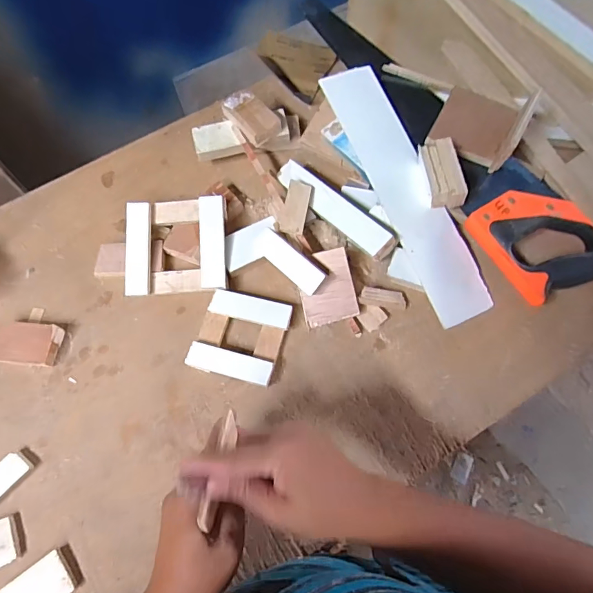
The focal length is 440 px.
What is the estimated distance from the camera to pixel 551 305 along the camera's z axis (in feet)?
1.613

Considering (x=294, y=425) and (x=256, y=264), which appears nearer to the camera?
(x=294, y=425)

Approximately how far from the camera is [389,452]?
0.443 meters

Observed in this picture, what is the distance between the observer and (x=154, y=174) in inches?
22.14

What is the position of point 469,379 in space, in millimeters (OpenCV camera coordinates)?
(188, 90, 472)

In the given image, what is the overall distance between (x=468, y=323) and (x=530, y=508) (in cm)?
90.8

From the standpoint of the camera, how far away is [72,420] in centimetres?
45.6

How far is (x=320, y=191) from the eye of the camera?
0.510m

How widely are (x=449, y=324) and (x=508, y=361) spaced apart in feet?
0.250

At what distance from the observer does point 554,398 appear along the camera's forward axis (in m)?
1.176

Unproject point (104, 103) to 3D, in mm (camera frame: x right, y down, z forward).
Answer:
(-367, -370, 834)

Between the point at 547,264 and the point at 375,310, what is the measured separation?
0.627 feet

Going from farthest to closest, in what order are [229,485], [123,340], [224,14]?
[224,14] > [123,340] > [229,485]

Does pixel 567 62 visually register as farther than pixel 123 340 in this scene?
Yes

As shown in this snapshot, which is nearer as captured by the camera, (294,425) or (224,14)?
(294,425)

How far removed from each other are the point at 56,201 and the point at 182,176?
0.517ft

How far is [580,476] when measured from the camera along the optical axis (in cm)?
113.1

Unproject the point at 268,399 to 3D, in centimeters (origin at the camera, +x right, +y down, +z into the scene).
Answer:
(-3.0, 10.9, 46.3)

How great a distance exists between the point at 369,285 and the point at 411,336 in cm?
7.5

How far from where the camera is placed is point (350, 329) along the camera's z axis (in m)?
0.482

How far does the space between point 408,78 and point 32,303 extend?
537 mm

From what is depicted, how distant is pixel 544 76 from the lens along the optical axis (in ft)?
1.781

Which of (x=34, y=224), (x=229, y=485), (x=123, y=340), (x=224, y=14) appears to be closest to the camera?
(x=229, y=485)
